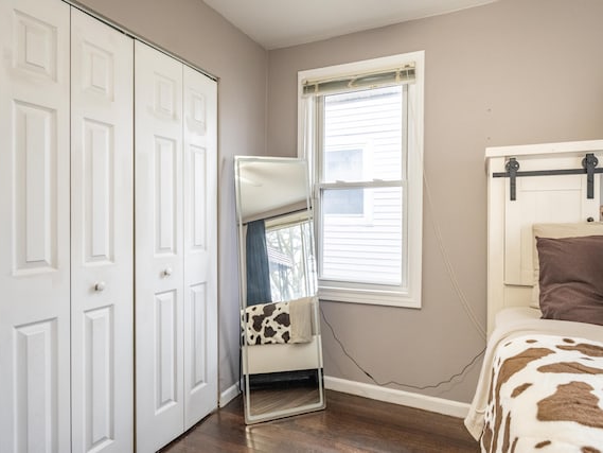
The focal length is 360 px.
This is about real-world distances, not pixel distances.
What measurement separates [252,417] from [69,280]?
4.38 ft

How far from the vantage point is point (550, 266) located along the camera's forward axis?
5.15ft

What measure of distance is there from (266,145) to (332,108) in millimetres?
585

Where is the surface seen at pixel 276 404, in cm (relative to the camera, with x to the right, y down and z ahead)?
(-16, 115, 232)

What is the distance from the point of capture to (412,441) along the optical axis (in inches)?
78.0

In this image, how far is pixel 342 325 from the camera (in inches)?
102

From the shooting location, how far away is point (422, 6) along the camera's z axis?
2.21 m

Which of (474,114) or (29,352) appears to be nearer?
(29,352)

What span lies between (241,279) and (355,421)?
1128mm

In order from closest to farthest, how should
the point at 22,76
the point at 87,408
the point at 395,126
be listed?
the point at 22,76 < the point at 87,408 < the point at 395,126

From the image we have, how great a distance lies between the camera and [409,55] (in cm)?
235

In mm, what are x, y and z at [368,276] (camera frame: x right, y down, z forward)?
(480, 357, 2562)

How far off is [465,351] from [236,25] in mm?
2619

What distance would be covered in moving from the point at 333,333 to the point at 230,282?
0.84m

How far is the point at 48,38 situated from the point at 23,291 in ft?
3.17

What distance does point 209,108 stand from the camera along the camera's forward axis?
224cm

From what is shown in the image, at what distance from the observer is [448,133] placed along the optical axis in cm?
228

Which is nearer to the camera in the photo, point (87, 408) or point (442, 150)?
point (87, 408)

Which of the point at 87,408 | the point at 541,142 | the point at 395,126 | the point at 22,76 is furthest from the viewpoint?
the point at 395,126

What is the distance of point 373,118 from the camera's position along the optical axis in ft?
8.33

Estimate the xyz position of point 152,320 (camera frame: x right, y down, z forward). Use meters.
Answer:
(-0.77, 0.49, 1.87)

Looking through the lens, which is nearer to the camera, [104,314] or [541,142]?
[104,314]

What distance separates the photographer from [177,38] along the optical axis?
6.56 feet
